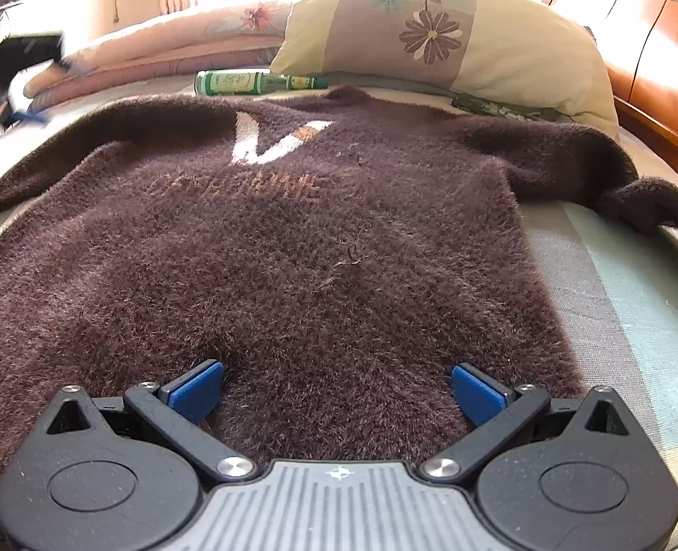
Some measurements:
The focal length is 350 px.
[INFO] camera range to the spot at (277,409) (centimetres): 13
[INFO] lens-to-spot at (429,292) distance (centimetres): 17
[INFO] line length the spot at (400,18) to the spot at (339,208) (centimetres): 47
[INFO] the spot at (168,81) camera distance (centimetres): 71
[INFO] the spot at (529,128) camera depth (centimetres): 27
